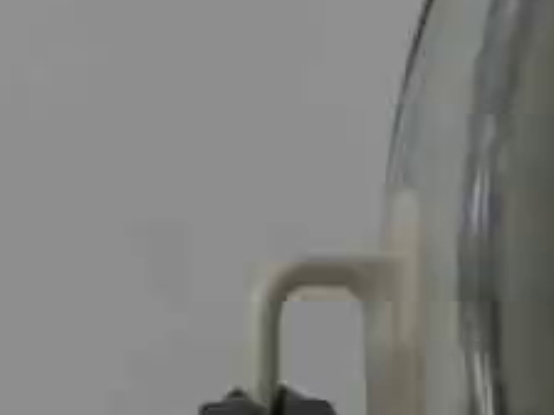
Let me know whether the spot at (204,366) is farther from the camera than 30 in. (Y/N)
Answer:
N
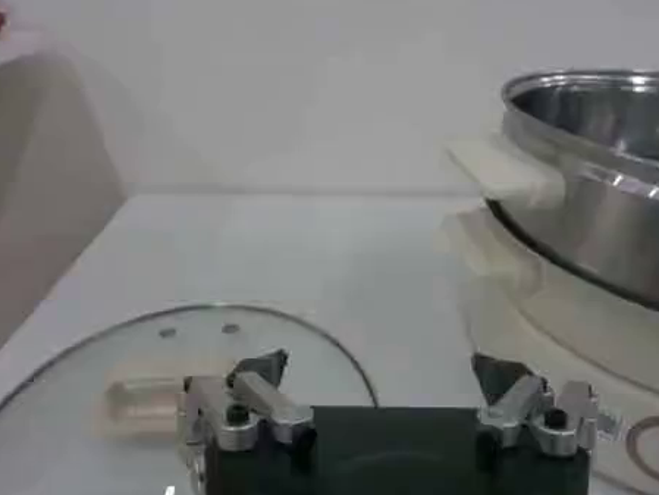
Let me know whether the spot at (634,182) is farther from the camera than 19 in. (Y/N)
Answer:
N
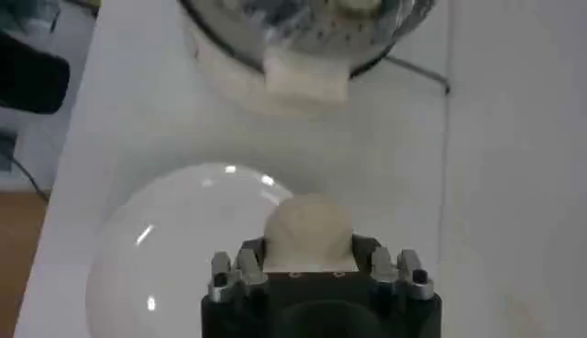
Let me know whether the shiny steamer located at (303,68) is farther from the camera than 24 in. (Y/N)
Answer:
N
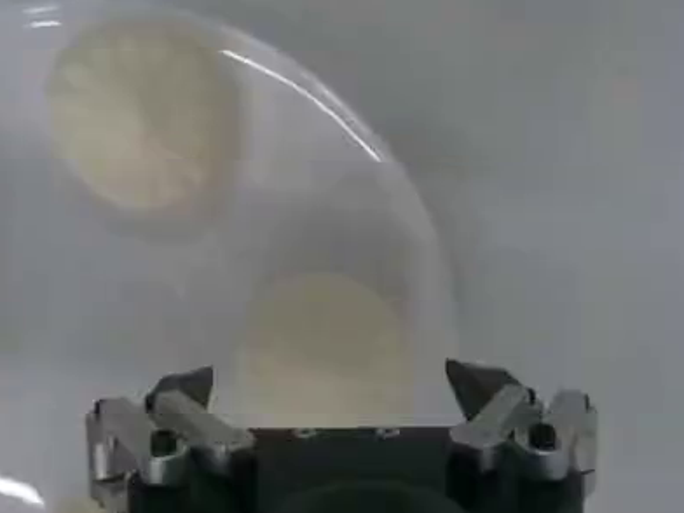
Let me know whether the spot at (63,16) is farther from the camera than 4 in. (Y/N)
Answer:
Y
